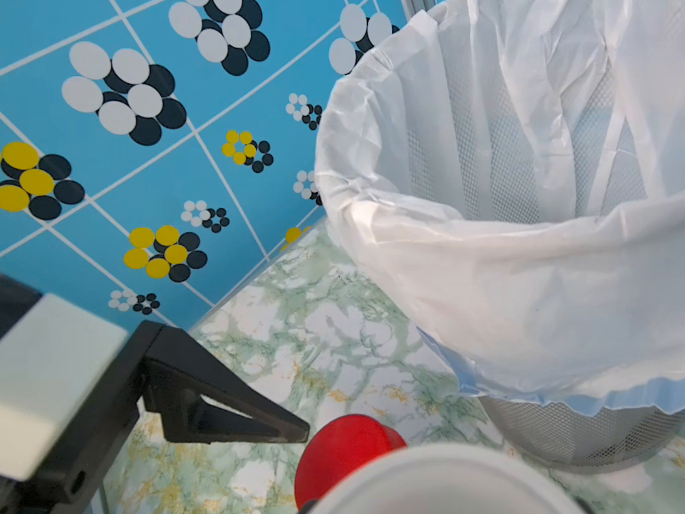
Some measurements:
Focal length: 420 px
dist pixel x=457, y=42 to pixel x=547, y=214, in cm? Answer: About 15.6 cm apart.
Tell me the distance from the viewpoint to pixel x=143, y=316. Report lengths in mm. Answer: 669 mm from the camera.
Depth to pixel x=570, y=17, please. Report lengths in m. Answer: Roughly 0.256 m from the viewpoint.
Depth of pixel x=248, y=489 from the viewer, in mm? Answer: Around 420 mm.
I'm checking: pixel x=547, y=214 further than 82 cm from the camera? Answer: nope
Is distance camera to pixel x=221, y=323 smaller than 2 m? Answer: yep
